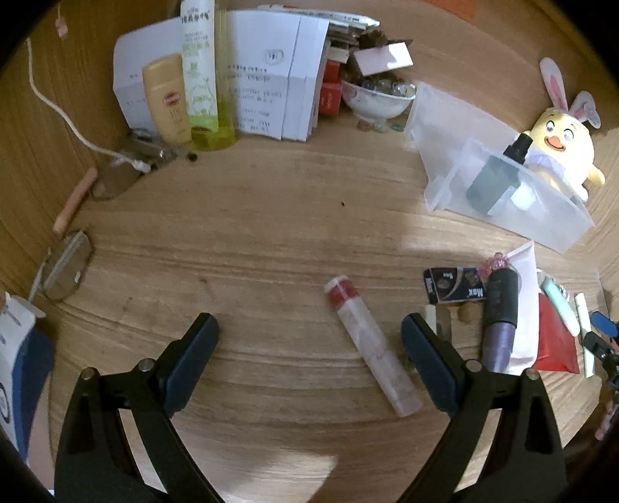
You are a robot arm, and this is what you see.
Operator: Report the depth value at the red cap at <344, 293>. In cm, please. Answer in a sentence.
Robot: The camera sees the red cap at <344, 293> at a depth of 12cm.
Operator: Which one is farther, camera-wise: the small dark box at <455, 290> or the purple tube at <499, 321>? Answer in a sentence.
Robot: Between the small dark box at <455, 290> and the purple tube at <499, 321>, the more distant from the lens is the small dark box.
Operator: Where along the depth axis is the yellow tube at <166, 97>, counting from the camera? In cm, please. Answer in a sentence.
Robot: In this image, the depth of the yellow tube at <166, 97> is roughly 16cm.
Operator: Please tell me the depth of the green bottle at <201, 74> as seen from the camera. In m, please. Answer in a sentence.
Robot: From the lens, the green bottle at <201, 74> is about 0.14m away.
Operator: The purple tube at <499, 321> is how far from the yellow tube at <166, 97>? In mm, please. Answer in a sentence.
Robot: Taking depth into account, the yellow tube at <166, 97> and the purple tube at <499, 321> are 314mm apart.
